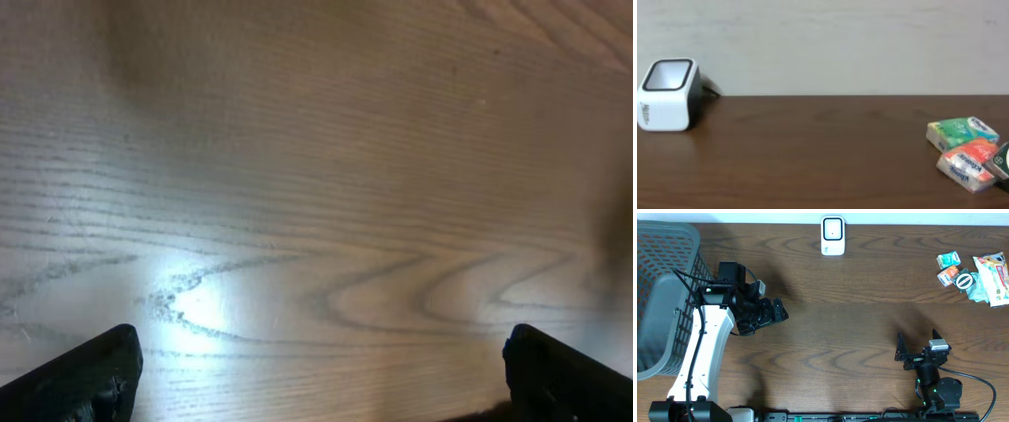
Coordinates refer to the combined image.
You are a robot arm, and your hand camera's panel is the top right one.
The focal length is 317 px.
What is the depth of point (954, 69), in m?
0.561
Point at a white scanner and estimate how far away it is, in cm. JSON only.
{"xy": [668, 94], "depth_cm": 47.9}
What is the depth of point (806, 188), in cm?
37.6
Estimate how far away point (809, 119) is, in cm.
52.8
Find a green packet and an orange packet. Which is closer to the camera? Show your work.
Green packet: at (963, 131), depth ≈ 41.7 cm
Orange packet: at (967, 163), depth ≈ 36.2 cm
Depths: 36.2 < 41.7
Answer: orange packet
